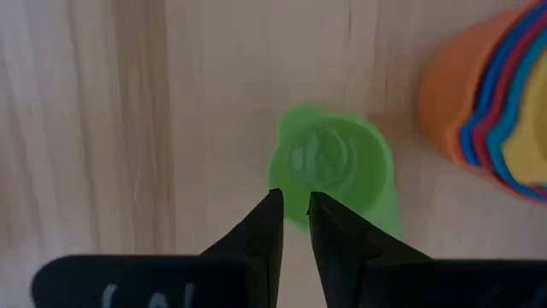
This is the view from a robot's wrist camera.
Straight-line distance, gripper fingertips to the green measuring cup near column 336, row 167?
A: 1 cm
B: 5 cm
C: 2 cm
B

